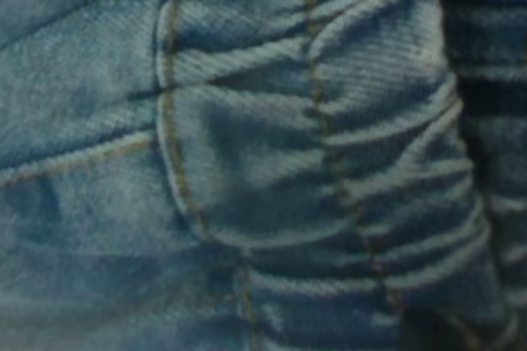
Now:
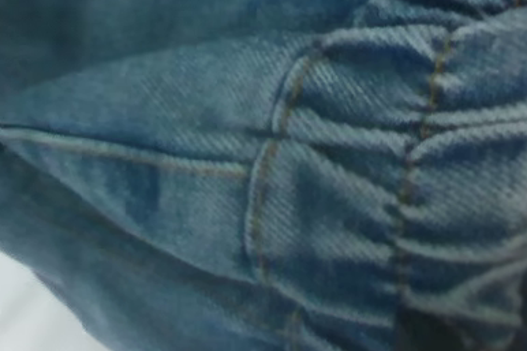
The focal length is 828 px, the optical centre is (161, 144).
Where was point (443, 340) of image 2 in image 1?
on the gripper
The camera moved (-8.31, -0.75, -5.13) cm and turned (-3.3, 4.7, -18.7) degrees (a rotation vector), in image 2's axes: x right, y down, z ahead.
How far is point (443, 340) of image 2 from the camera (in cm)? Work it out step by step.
Same point in image 1: it moves with the camera, so can't triangulate
Depth ~ 11.0 cm
